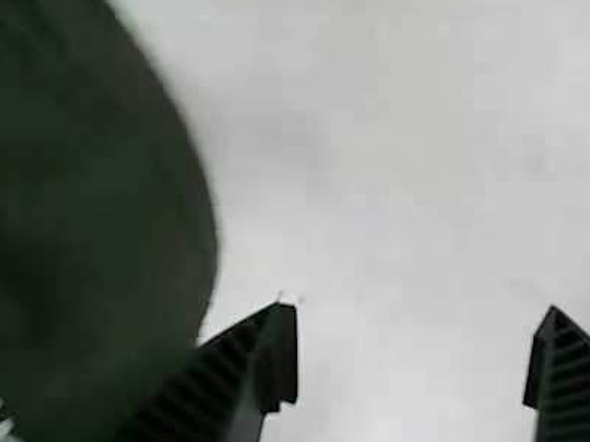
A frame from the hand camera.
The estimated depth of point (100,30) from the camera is 15.9 centimeters.
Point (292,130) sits 17.7 centimeters from the camera.
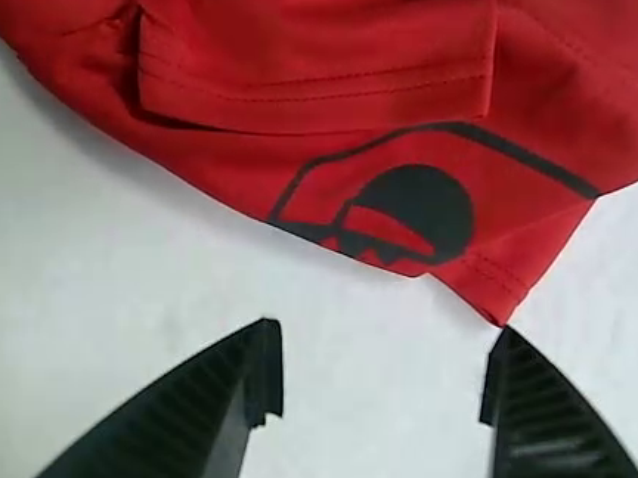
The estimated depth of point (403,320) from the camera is 23.7 centimeters.
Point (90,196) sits 22.4 centimeters from the camera.
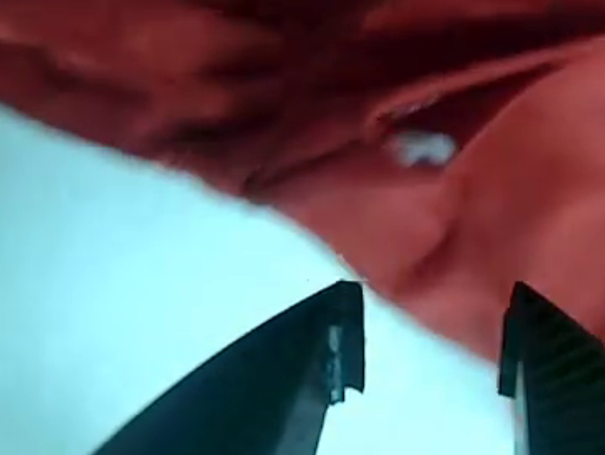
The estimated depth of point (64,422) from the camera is 19.1 centimeters.
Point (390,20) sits 13.8 centimeters from the camera.
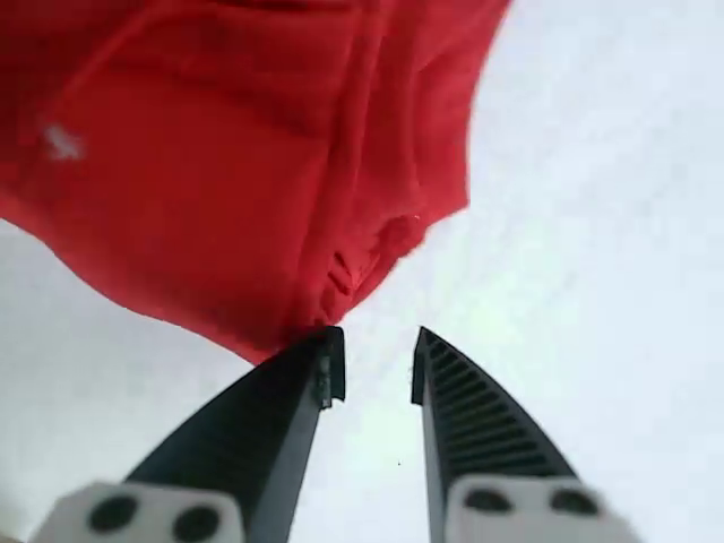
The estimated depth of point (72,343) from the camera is 15.3 centimeters.
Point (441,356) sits 12.2 centimeters from the camera.
